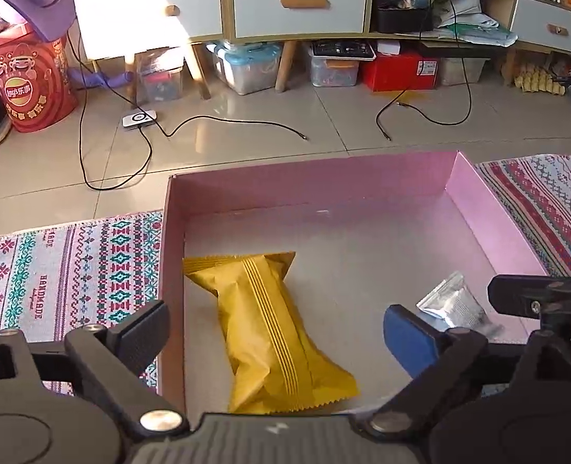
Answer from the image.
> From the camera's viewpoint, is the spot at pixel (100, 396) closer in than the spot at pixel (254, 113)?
Yep
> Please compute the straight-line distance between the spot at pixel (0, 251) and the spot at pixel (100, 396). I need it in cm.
30.8 cm
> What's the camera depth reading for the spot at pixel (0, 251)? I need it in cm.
28.3 cm
